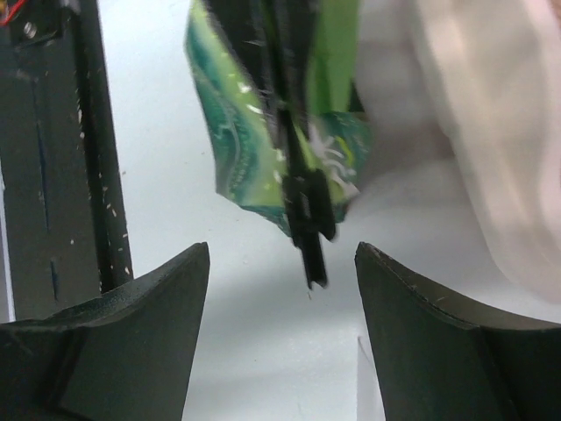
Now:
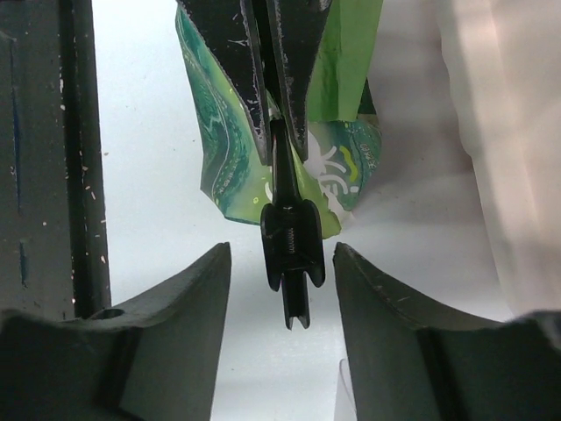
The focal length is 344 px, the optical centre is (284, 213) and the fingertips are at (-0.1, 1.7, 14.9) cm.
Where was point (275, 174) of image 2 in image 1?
[288, 151]
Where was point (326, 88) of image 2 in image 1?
[320, 86]
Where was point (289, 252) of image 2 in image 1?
[306, 216]
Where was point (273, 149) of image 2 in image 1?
[283, 132]
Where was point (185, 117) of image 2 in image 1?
[194, 133]
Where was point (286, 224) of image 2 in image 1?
[300, 192]
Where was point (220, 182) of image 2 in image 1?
[234, 179]
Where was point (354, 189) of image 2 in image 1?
[352, 172]
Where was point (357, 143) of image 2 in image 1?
[350, 133]
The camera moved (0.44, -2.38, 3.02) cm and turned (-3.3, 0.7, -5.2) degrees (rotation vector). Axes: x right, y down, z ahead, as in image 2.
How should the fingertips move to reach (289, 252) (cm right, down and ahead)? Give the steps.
Same point in image 1: (306, 216)
Lens distortion: small
With the camera's turn undone = (306, 216) rotated by (3.3, -0.7, 5.2) degrees = (302, 198)
Parallax in y = 198 - 252 = -54 px
Pixels from centre = 198 - 213 = -15 px
Depth = (focal length · move down - pixels from centre · move ahead) / parallax = (344 · (-2.38) - (-15) · 3.02) / (-54) = (-818.72 - (-45.3)) / (-54) = -773.42 / (-54) = 14.3 cm
Right of the camera = (x - centre x) · depth / focal length = (289 - 284) · 14.3 / 344 = 0.2 cm
Down from the camera = (y - centre y) · depth / focal length = (252 - 213) · 14.3 / 344 = 1.6 cm
From the fingertips = (right, down, depth) - fingertips = (0.2, 1.6, 14.3) - (-0.1, 1.7, 14.9) = (0.3, -0.1, -0.6) cm
Between the fingers? yes
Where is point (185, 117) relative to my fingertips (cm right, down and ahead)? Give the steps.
Same point in image 1: (194, 133)
Lens distortion: small
With the camera's turn undone = (194, 133) rotated by (3.3, -0.7, 5.2) degrees = (197, 103)
Parallax in y = 103 - 117 = -14 px
Pixels from centre = 103 - 213 = -110 px
Depth = (focal length · move down - pixels from centre · move ahead) / parallax = (344 · (-2.38) - (-110) · 3.02) / (-14) = (-818.72 - (-332.2)) / (-14) = -486.52 / (-14) = 34.8 cm
Right of the camera = (x - centre x) · depth / focal length = (185 - 284) · 34.8 / 344 = -10.0 cm
Down from the camera = (y - centre y) · depth / focal length = (117 - 213) · 34.8 / 344 = -9.7 cm
From the fingertips = (right, down, depth) - fingertips = (-10.0, -9.7, 34.8) - (-0.1, 1.7, 14.9) = (-9.9, -11.4, 19.9) cm
Between the fingers? no
